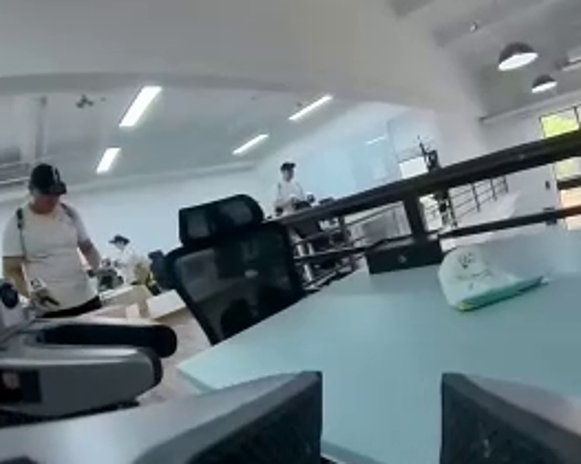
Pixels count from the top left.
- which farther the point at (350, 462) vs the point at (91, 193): the point at (91, 193)
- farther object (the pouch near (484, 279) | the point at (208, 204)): the point at (208, 204)
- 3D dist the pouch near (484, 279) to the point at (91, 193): 614 centimeters
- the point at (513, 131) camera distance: 530 centimeters
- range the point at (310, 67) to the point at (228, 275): 285 centimeters
